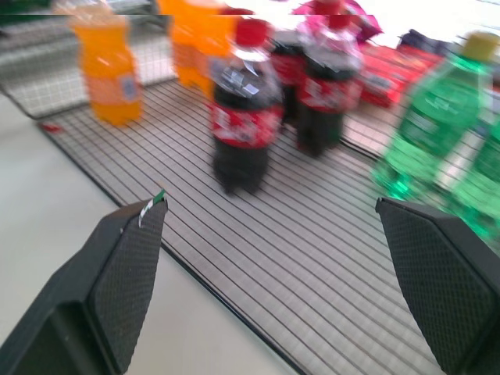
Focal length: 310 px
Query: To grab the green soda bottle near column 448, row 101, should the gripper move toward the right or left side of the image?
Result: Right
Query: If I'm facing the camera, should I look to my right or left of the cola bottle near column 245, row 108 to find the green soda bottle near column 448, row 101?
Result: Left
